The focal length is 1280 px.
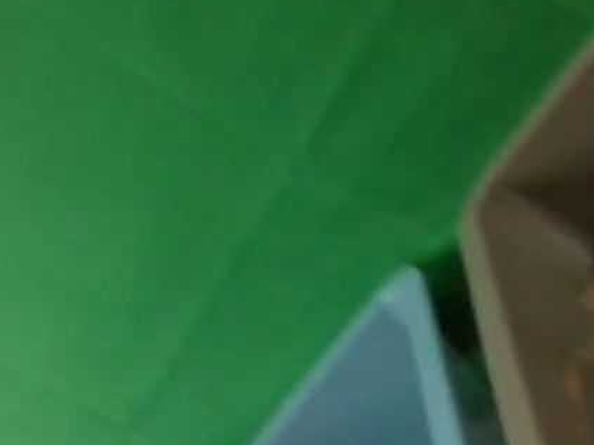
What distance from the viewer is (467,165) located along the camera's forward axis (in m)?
0.660

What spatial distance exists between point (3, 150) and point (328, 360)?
206 mm

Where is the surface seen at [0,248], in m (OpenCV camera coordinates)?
(-0.161, 0.014, 0.700)

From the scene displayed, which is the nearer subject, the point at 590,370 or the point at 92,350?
the point at 590,370

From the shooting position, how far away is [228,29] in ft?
2.110

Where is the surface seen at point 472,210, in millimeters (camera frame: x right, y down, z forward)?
(85, -6, 624)

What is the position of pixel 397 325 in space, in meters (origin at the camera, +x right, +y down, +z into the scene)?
(0.054, 0.055, 0.681)

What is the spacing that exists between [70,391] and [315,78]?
233 millimetres

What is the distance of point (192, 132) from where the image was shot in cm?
66.5

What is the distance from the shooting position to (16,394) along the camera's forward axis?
0.734 m

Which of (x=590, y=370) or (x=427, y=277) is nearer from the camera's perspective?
(x=590, y=370)

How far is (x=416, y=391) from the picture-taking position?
2.272 ft

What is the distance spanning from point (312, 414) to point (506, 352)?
0.217 meters

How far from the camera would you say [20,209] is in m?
0.690

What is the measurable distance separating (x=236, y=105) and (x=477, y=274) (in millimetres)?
161

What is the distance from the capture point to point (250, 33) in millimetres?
643

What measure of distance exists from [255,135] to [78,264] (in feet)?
0.407

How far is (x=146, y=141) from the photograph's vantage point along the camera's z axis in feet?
2.193

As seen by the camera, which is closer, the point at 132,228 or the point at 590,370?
the point at 590,370

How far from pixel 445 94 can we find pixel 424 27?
3.5 cm

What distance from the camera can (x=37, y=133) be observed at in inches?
26.46
